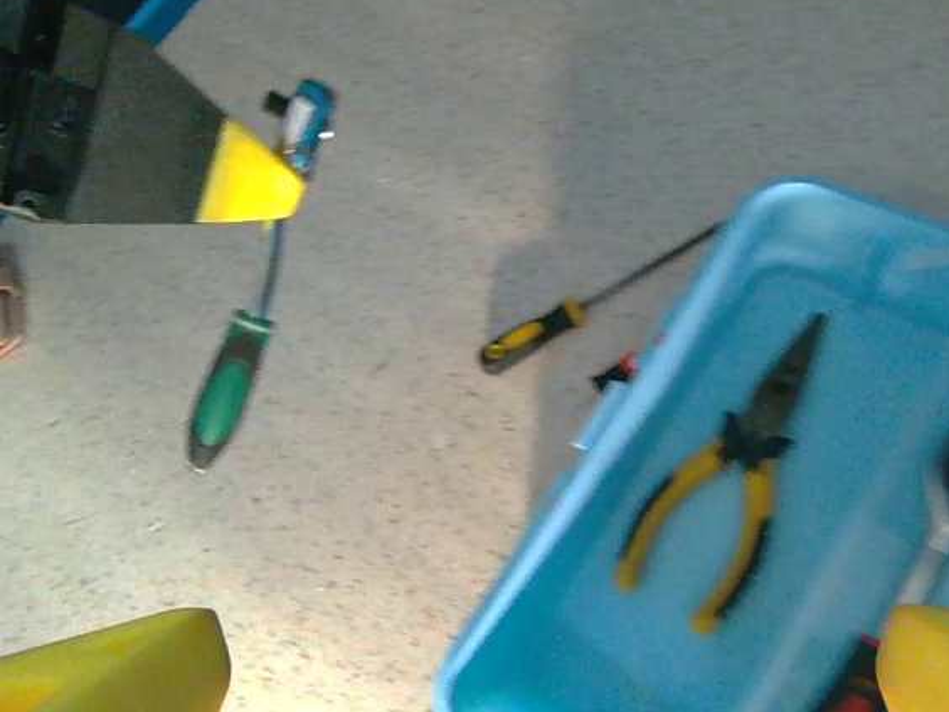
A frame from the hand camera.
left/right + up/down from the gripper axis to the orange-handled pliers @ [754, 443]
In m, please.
0.096 m right / 0.081 m down

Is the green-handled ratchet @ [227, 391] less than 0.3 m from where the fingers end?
yes

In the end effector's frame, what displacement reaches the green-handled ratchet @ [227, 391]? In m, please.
0.120 m left / 0.035 m down / 0.154 m forward

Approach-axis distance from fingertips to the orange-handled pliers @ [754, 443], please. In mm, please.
195 mm

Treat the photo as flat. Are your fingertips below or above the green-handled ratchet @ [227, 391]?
below

